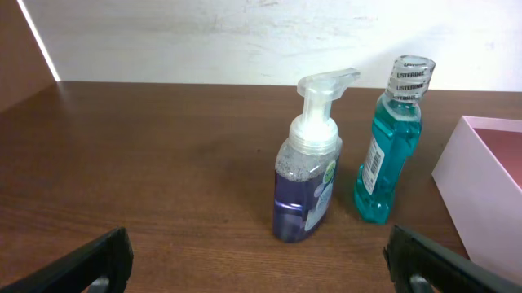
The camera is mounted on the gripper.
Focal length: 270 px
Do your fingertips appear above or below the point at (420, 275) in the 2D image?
above
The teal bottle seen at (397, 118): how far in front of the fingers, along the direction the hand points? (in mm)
150 millimeters
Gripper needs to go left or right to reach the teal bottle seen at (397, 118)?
right
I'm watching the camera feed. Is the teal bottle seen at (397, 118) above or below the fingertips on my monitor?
above
